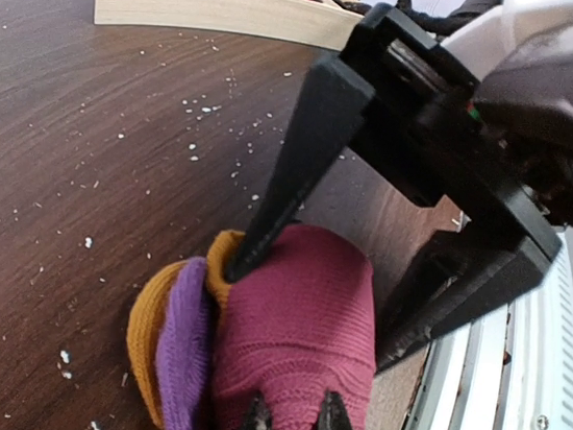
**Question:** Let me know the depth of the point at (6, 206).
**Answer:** 12.7 centimeters

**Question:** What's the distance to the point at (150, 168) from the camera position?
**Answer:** 17.1 centimeters

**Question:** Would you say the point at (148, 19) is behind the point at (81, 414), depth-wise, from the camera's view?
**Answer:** Yes

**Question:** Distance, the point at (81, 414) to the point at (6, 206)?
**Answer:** 10.0 centimeters

